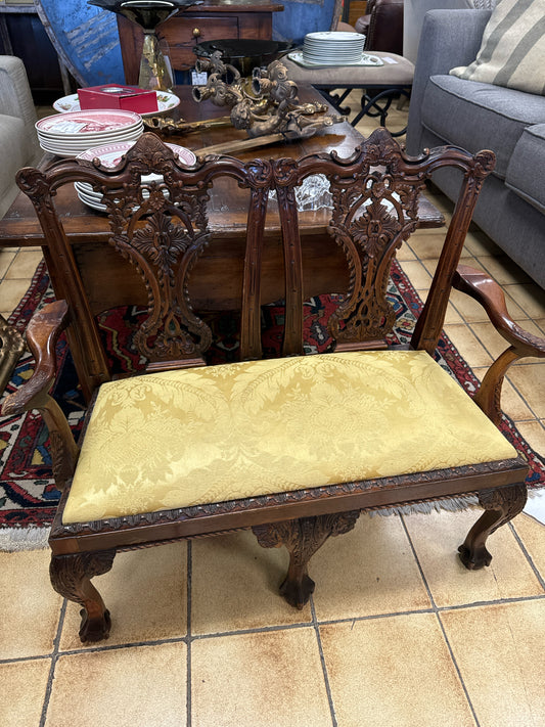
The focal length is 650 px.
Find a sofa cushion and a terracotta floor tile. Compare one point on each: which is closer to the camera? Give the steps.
Sofa cushion: at (274, 430), depth: about 122.3 cm
Terracotta floor tile: at (451, 569), depth: about 145.7 cm
Depths: 122.3 < 145.7
Closer: sofa cushion
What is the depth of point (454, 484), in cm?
122.9
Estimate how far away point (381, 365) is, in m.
1.363
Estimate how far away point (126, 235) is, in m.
1.247
